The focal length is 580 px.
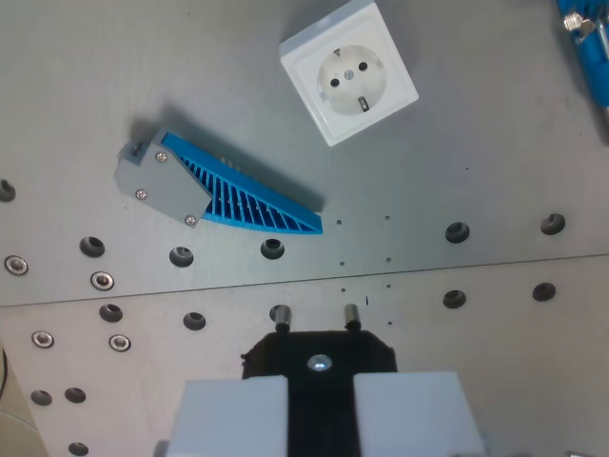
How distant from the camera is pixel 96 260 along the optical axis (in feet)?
1.448

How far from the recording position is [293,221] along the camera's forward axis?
0.404 m

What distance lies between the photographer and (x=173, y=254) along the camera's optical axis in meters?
0.440

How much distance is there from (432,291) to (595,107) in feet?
0.575

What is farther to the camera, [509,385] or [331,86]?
[509,385]

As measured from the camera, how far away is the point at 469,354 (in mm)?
491

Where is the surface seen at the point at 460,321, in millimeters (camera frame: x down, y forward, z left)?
(66, 475, -127)

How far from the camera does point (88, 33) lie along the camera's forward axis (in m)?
0.366

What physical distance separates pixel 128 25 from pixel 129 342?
24.9 centimetres

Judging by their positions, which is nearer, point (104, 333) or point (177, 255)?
point (177, 255)

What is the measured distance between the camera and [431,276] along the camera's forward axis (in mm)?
455

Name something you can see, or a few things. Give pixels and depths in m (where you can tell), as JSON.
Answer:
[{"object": "grey end block", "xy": [171, 181], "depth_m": 0.369}, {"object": "black plug", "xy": [319, 360]}, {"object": "white socket", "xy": [347, 69], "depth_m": 0.345}, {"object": "grey metal plate", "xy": [476, 161], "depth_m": 0.411}]

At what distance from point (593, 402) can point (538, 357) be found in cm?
7.8

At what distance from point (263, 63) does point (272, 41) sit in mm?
15

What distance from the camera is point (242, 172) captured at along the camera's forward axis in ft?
1.343

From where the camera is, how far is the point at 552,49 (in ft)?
1.236

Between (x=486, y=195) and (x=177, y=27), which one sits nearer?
(x=177, y=27)

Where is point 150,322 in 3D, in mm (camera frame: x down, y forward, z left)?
(66, 470, 126)
